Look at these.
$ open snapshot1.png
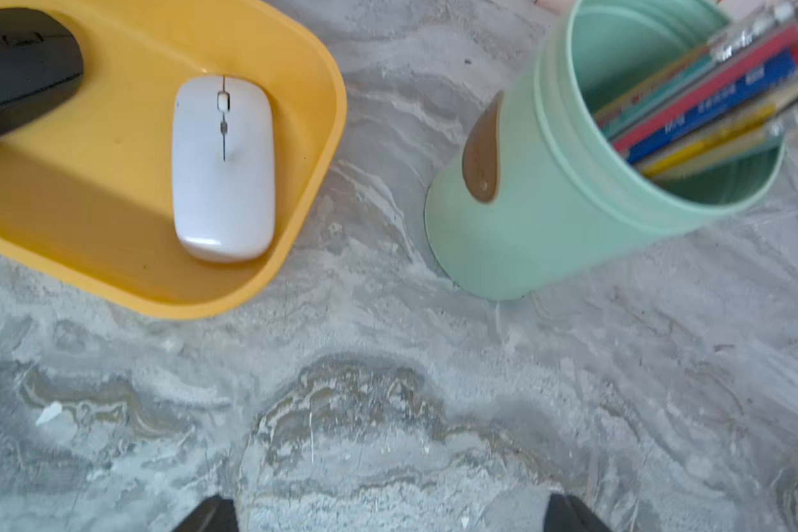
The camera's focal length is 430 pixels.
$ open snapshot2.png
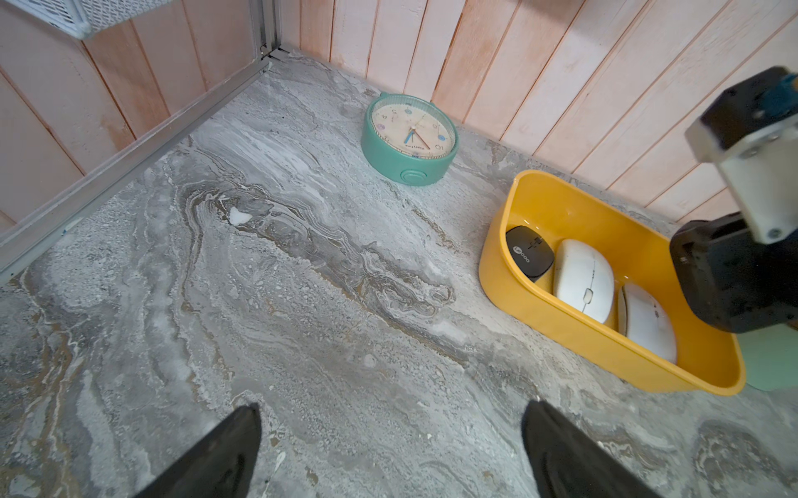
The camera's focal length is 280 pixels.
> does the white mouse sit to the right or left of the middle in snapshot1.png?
left
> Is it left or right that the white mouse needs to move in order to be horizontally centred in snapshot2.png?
left
